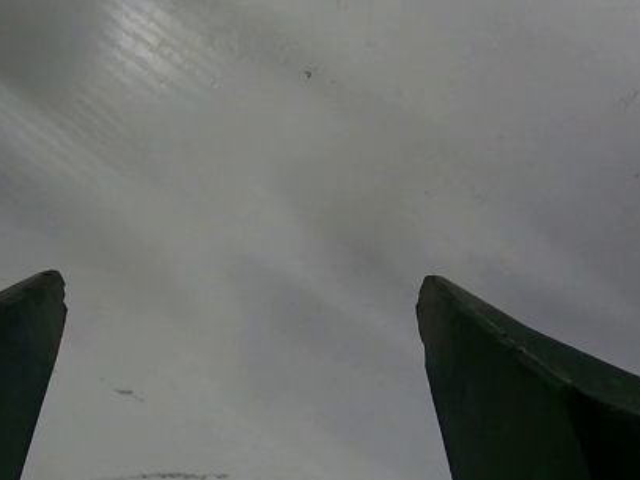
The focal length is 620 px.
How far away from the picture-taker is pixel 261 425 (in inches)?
10.11

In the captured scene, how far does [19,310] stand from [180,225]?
0.110 m

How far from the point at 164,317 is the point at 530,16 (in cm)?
16.8

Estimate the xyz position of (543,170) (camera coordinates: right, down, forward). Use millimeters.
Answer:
(70, -22, 200)

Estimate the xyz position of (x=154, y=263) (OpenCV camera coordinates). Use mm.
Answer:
(-64, 9, 235)

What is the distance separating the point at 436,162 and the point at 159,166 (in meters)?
0.097

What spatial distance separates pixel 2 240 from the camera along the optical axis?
0.242 meters

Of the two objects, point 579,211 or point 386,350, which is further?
point 386,350

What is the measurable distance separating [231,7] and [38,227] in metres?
0.117

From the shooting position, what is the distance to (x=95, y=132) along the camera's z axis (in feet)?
0.714

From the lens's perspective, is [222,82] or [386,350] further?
[386,350]

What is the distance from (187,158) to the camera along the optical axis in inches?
8.51

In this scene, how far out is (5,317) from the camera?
0.371 feet

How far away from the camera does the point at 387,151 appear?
0.205 meters

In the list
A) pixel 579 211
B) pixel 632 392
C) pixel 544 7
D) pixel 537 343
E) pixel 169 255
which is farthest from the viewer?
pixel 169 255

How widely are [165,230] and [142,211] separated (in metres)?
0.011

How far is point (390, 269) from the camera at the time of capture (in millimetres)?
221

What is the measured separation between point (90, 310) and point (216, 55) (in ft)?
0.388

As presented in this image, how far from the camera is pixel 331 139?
206mm

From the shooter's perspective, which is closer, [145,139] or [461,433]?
[461,433]

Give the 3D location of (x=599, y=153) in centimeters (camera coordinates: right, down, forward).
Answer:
(8.5, -2.7, 19.6)

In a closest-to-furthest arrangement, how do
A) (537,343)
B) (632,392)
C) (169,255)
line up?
(632,392)
(537,343)
(169,255)

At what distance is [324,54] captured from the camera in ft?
0.643
